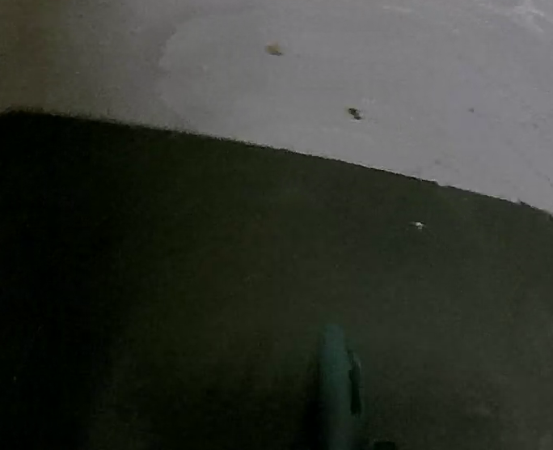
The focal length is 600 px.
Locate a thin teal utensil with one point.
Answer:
(336, 403)

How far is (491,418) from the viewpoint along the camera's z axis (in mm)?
166

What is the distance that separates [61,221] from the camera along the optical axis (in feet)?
0.824

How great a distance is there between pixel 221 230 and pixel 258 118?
0.159ft

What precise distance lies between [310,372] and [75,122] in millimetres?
185

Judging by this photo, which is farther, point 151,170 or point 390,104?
point 151,170

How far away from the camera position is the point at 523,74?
0.183m

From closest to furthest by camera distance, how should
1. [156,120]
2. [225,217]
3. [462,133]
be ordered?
1. [462,133]
2. [225,217]
3. [156,120]

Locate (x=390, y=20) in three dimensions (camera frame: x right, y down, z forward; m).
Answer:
(0.036, -0.069, 0.191)

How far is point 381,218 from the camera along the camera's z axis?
9.08 inches

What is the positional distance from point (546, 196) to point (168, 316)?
14.5 centimetres

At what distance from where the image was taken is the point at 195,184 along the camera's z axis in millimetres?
257

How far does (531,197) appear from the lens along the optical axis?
213 millimetres

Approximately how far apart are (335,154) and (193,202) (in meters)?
0.061

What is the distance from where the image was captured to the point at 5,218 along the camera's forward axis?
0.845 feet

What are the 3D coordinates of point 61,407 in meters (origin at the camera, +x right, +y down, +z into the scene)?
(-0.073, 0.059, 0.187)

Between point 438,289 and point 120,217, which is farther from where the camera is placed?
point 120,217

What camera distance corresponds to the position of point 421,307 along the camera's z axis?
199 millimetres
